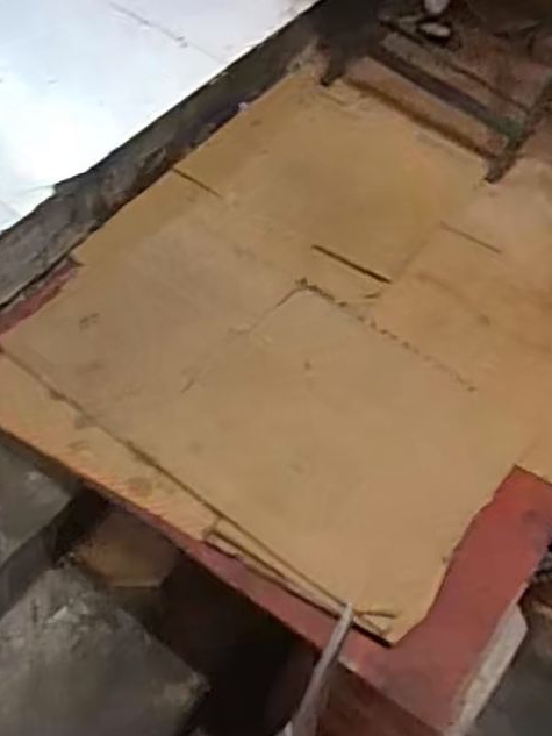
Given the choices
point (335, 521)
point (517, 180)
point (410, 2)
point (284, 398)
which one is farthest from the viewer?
point (410, 2)

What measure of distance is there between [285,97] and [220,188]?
0.379 m

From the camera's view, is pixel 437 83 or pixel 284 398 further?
pixel 437 83

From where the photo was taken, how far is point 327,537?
1.250m

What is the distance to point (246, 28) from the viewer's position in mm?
1825

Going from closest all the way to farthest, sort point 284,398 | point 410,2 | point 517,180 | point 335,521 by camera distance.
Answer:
point 335,521, point 284,398, point 517,180, point 410,2

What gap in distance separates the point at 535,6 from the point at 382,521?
148.2 cm

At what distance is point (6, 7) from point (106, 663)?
1353mm

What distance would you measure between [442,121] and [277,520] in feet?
3.442

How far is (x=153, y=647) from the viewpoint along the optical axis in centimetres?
138.5

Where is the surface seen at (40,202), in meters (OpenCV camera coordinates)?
(-0.408, -0.286, 1.451)

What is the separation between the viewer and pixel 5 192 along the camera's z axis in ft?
4.739

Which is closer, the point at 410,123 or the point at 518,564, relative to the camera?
the point at 518,564

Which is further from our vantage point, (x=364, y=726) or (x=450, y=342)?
(x=450, y=342)

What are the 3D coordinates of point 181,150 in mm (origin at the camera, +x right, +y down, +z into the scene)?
(-195, -439, 1741)

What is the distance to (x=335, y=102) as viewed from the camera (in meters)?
1.966

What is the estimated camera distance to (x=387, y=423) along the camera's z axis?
1414mm

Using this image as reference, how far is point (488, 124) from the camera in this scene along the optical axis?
1.930 m

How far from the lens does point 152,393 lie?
1.379m

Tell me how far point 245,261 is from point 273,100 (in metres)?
0.528

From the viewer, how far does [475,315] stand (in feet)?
5.266

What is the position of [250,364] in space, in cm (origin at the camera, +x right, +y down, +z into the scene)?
(-4.8, -0.6, 144.5)

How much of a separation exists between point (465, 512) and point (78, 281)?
740 millimetres
